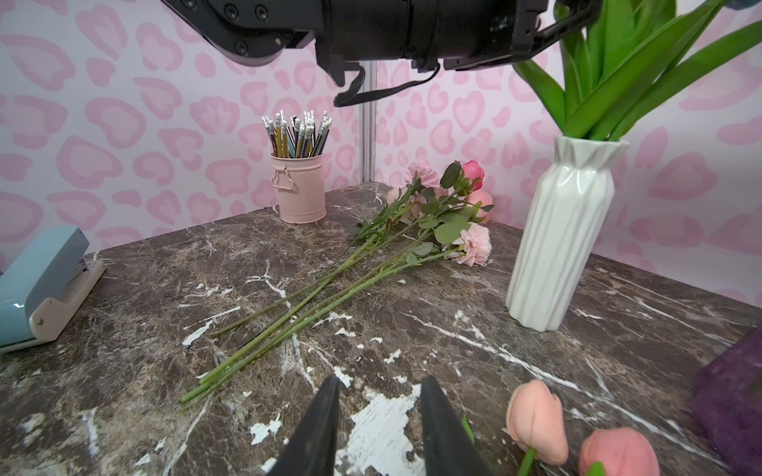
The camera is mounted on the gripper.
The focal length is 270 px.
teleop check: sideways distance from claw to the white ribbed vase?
Right 16.5 cm.
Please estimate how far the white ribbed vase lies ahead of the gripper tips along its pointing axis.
15.4 cm.
